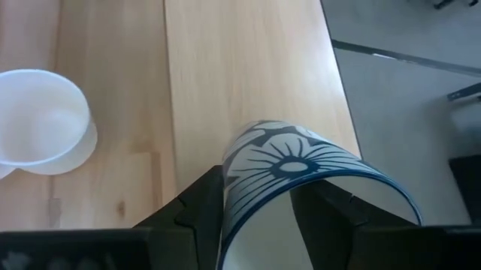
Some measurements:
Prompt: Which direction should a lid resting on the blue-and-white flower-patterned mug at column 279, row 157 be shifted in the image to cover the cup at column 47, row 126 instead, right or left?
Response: left

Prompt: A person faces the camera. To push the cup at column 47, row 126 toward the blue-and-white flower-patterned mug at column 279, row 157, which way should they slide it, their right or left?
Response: left

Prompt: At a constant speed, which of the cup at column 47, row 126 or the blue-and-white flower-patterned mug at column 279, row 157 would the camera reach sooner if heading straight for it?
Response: the blue-and-white flower-patterned mug

